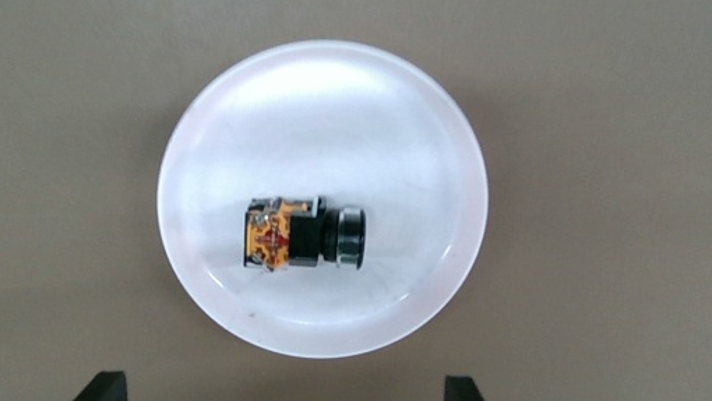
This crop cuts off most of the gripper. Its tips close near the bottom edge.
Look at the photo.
in gripper-cam coordinates, is the orange switch at (303, 234) an up move or a down move? up
Give me the in-plane correction for aiming the gripper at the pink plate at (324, 122). Measure in metres. Positive means right and up. 0.012, 0.082
How far ahead of the fingertips is the pink plate at (324, 122), measured along the gripper's pointing direction? Measure in metres. 0.156
I want to know how far the orange switch at (303, 234) is from the camera. Measure in metres. 0.295
